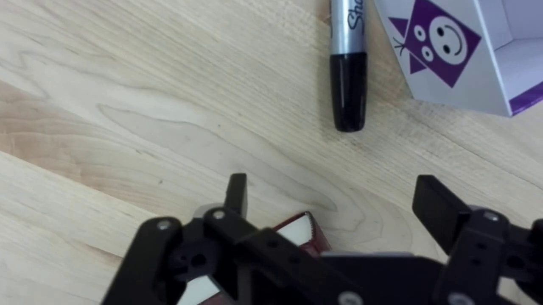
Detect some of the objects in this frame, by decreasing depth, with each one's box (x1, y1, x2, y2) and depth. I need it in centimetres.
- dark red and white box: [178, 212, 331, 305], 21.4 cm
- black sharpie marker: [330, 0, 367, 132], 18.8 cm
- white and purple box: [374, 0, 543, 116], 13.7 cm

